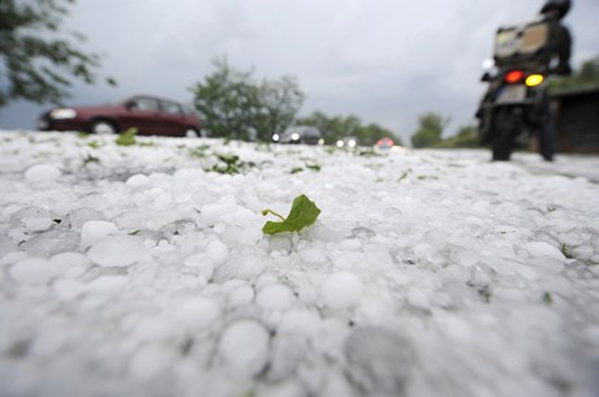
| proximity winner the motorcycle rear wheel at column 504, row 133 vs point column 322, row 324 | Point column 322, row 324. |
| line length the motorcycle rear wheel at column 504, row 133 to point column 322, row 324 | 116.2 inches. |
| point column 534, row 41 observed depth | 121.7 inches. |
